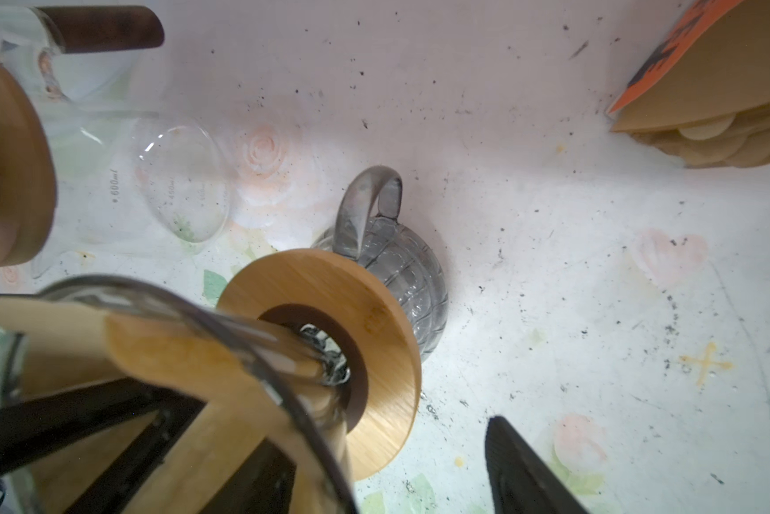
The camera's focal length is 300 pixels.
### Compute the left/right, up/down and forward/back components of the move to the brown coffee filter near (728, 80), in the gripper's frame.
right 14.1 centimeters, up 9.6 centimeters, forward 7.9 centimeters

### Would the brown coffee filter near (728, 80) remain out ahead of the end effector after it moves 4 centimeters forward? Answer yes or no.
yes

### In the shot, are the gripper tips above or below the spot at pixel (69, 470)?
above

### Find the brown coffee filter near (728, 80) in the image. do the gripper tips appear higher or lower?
lower

